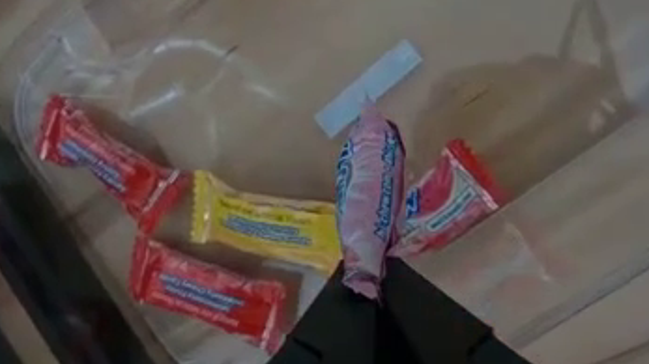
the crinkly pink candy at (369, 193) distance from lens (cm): 10.9
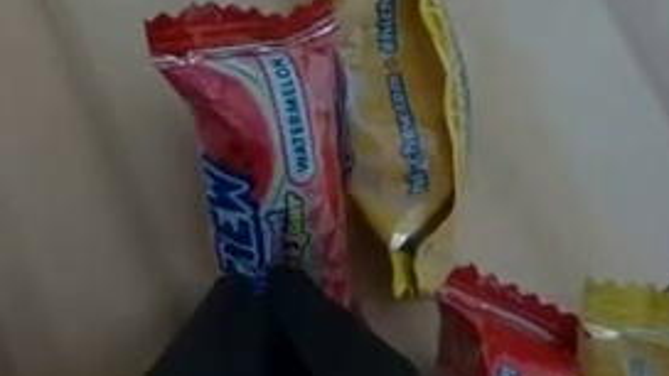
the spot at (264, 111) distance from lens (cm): 10.0
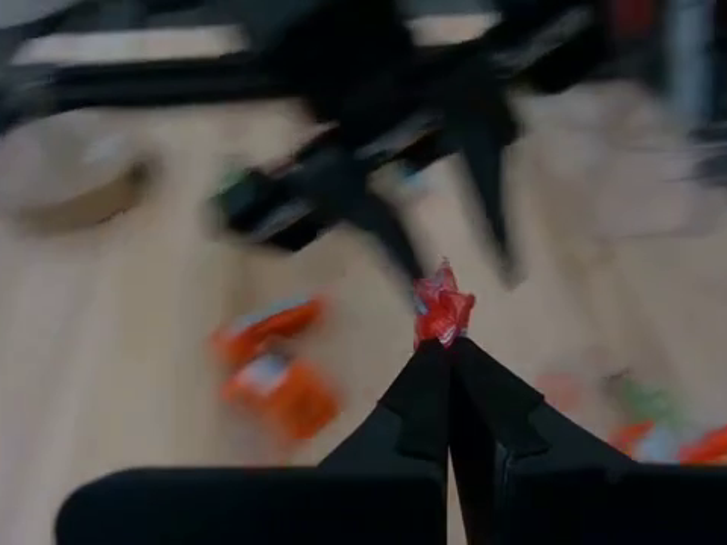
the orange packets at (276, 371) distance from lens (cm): 33.0
